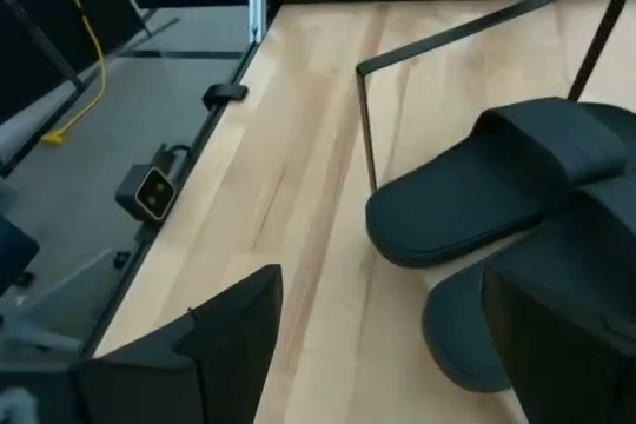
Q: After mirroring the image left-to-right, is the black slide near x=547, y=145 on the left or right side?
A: left
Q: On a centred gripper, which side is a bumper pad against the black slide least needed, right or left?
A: left
